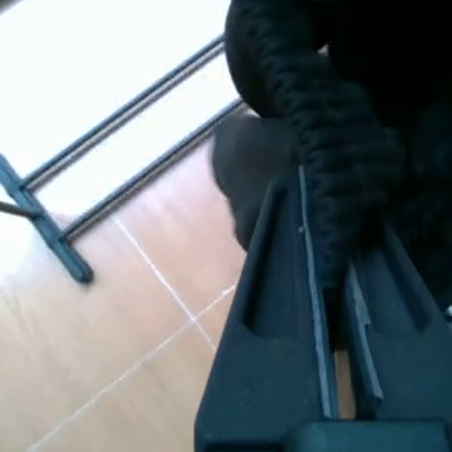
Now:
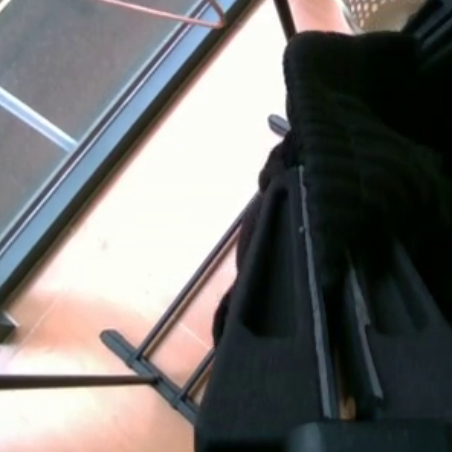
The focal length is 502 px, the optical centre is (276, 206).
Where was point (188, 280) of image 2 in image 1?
[95, 123]
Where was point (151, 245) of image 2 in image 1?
[62, 74]
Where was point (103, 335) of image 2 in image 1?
out of view
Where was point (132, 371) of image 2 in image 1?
[11, 200]
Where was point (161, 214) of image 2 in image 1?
[80, 44]
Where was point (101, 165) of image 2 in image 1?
out of view
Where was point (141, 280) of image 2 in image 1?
[42, 108]
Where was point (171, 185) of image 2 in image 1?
[100, 16]
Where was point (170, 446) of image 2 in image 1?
[36, 283]
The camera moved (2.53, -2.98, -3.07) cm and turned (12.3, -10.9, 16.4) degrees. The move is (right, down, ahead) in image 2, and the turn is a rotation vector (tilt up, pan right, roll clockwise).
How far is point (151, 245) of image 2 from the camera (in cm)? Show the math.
Same point in image 1: (62, 74)
Lens distortion: small
Without the rotation = (62, 74) rotated by (-12.3, 10.9, -16.4) degrees = (159, 235)
Disparity in y = 235 - 245 = -10 px
Pixels from centre = 235 - 206 = 29 px
Depth = (focal length × move down - pixels from centre × move ahead) / disparity = (502 × (-2.98) - 29 × (-3.07)) / (-10) = (-1495.96 - (-89.03)) / (-10) = -1406.93 / (-10) = 140.7 cm
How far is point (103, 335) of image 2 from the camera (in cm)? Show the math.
Same point in image 1: out of view, so can't triangulate
Depth by eye ≈ 131.1 cm
